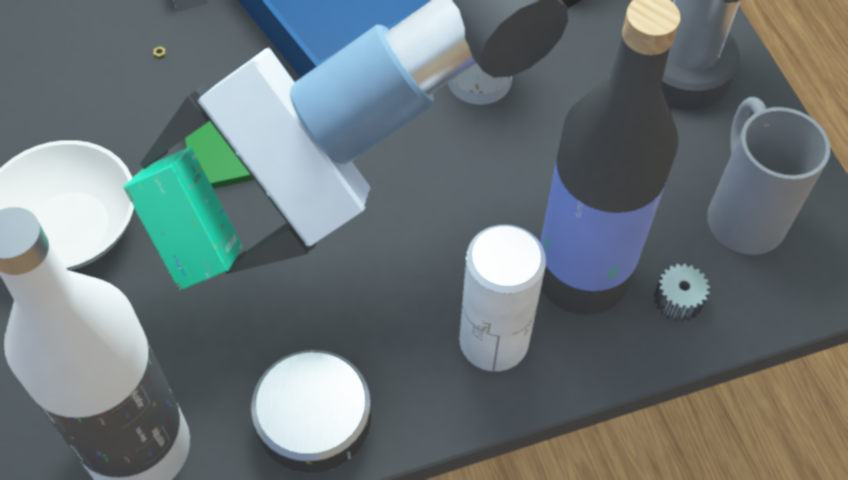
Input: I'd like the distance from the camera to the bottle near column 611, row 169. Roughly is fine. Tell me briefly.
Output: Estimated at 70 cm.
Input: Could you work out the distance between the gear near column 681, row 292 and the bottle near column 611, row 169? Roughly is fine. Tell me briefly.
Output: Roughly 19 cm.
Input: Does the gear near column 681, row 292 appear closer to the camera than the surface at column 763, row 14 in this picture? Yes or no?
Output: Yes
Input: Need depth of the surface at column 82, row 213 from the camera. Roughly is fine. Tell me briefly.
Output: Roughly 91 cm.
